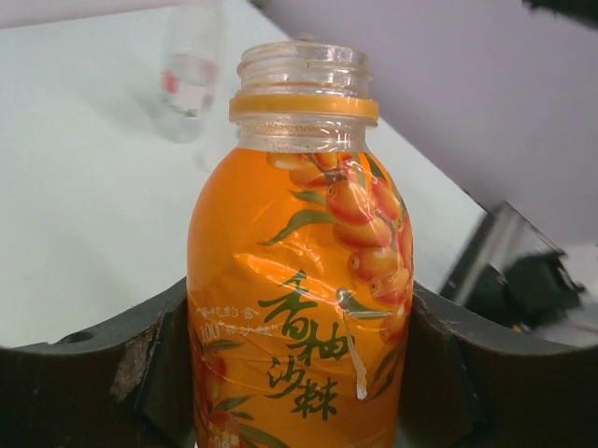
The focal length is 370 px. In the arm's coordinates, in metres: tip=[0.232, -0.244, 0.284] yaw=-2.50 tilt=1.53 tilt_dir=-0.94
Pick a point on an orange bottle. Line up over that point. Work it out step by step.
Orange bottle: pixel (300, 279)
Going straight down, the gripper lands at: (297, 270)
Gap right in the picture ≈ -0.019 m
Gap up in the picture ≈ -0.035 m
Picture right, in the arm's axes = (cos(yaw), sin(yaw)) = (cos(-2.50), sin(-2.50)) = (-0.801, -0.598)
Picture up, in the arm's axes = (-sin(yaw), cos(yaw)) = (0.598, -0.801)
Move = gap right × picture right + gap up × picture up = -0.019 × (-0.801, -0.598) + (-0.035) × (0.598, -0.801) = (-0.006, 0.039) m
Target = tip + move = (0.232, -0.244) + (-0.006, 0.039) = (0.226, -0.205) m
Distance to move = √((-0.006)² + 0.039²) = 0.039 m
Lined up already (within 0.02 m)? 0.039 ≥ 0.02, so no
